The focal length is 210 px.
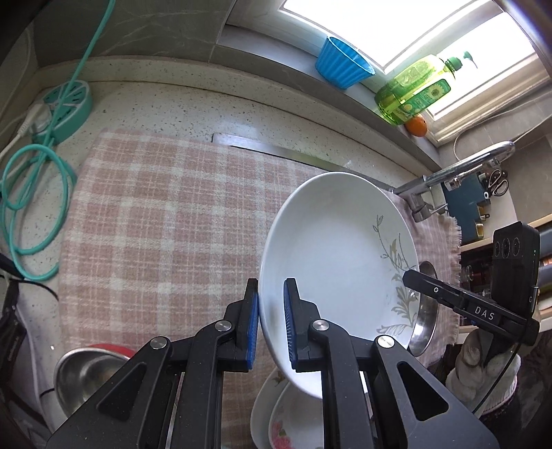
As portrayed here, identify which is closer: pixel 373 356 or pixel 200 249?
pixel 373 356

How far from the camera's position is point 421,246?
391mm

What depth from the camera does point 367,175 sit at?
400 mm

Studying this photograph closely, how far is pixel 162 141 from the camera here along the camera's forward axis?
0.651 feet

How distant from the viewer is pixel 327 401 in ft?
0.150

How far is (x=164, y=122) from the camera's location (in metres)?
0.235

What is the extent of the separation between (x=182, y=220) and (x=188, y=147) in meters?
0.087

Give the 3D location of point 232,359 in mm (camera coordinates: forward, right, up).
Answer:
(64, -14, -46)

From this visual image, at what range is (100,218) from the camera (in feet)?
0.493

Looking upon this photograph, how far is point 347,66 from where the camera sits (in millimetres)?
254

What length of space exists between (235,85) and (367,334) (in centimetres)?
37.2

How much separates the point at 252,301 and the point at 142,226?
13.7cm

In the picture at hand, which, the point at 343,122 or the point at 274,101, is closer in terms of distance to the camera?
the point at 274,101

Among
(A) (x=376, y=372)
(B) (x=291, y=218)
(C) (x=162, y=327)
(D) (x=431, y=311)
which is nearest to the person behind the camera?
(A) (x=376, y=372)

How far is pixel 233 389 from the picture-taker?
0.165 meters

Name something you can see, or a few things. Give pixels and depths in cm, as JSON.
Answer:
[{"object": "pink checked cloth", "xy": [166, 221], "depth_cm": 18.1}]

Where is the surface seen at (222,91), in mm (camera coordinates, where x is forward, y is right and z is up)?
(287, -80, 226)

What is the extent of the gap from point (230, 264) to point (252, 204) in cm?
6.9
